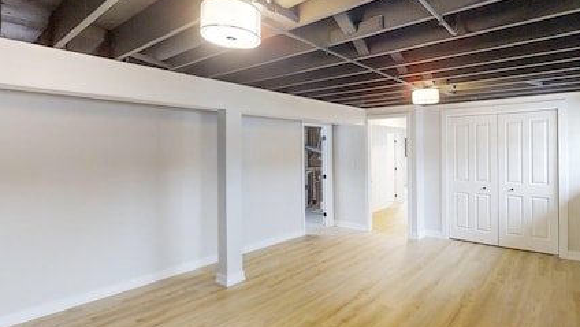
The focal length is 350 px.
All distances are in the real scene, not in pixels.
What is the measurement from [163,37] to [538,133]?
4918 mm

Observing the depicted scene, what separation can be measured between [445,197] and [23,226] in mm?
5508

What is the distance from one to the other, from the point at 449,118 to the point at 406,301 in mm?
3476

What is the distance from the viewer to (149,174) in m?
4.25

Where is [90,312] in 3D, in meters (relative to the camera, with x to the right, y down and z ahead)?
(-1.85, 1.41, 3.42)

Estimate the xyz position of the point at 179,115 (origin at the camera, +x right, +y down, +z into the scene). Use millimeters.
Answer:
(-1321, -574, 4528)

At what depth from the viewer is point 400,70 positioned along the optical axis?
3681mm

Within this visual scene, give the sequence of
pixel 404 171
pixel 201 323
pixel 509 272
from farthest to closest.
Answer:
1. pixel 404 171
2. pixel 509 272
3. pixel 201 323

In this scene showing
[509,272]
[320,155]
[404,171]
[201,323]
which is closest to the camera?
[201,323]

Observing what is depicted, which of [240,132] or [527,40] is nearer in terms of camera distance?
[527,40]

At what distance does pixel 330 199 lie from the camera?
698 centimetres

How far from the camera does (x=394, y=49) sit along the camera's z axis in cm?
286

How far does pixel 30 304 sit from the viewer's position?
3356 mm

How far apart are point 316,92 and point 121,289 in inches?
133

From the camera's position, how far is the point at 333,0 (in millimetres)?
2192

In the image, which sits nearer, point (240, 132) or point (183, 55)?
point (183, 55)

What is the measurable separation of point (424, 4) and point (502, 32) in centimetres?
111

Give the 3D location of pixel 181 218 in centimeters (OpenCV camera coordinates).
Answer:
(-134, 70, 454)

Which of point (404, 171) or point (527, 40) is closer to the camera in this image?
point (527, 40)

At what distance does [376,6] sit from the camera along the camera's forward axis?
7.99 ft

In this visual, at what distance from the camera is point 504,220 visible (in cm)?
502

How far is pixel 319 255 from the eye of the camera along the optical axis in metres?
5.03

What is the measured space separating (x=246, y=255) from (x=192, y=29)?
129 inches
